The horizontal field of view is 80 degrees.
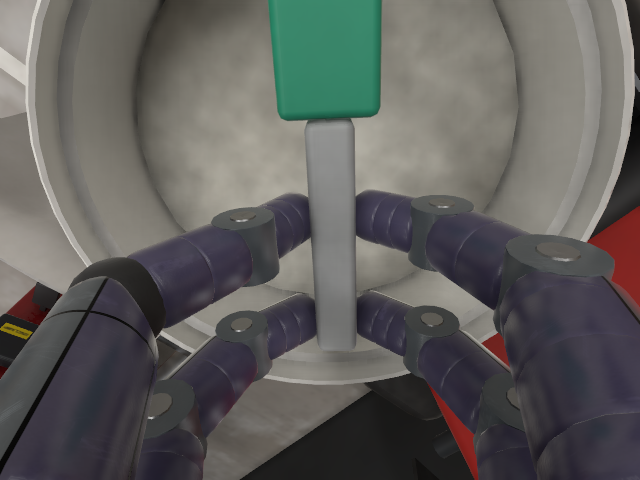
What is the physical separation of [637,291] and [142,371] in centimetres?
32.3

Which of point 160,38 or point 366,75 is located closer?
point 366,75

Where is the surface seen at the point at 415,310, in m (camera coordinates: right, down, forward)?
(0.036, 0.027, 0.144)

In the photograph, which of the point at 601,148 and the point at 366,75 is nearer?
the point at 366,75

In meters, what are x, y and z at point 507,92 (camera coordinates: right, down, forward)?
(0.090, -0.071, 0.183)

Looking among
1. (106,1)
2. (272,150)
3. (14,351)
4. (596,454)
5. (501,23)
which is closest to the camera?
(596,454)

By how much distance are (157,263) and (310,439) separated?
1898 millimetres

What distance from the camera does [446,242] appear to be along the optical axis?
10.6 cm

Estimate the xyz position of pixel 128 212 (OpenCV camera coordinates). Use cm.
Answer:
(-9.2, -1.3, 18.4)

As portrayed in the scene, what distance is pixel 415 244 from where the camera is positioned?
0.121 metres

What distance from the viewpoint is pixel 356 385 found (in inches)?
64.15

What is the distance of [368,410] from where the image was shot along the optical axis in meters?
1.584

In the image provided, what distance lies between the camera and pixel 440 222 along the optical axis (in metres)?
0.111

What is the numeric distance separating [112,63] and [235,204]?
0.288 feet

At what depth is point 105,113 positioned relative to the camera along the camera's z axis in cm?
16.4

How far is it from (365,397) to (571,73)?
167.8 cm

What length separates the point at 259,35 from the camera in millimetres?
174

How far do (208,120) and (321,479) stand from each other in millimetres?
1707

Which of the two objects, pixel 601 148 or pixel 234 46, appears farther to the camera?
pixel 234 46

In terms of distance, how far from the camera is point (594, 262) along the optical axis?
0.261 feet

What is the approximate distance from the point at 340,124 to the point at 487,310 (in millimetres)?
125

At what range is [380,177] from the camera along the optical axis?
0.211m

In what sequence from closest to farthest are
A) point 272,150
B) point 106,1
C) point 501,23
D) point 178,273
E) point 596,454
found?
point 596,454, point 178,273, point 106,1, point 501,23, point 272,150
